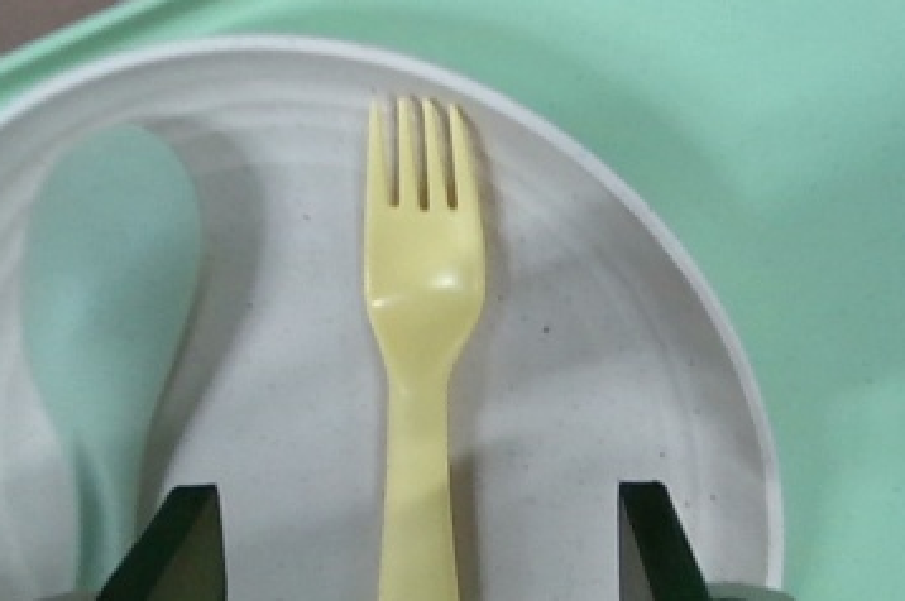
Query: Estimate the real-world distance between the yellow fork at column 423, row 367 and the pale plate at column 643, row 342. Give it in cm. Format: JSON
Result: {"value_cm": 4.6}
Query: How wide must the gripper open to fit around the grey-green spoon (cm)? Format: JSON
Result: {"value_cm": 2.8}
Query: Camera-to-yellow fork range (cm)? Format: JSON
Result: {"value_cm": 20.4}
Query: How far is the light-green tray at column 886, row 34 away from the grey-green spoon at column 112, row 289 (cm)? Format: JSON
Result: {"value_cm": 16.2}
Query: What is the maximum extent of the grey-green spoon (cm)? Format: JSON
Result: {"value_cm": 7.8}
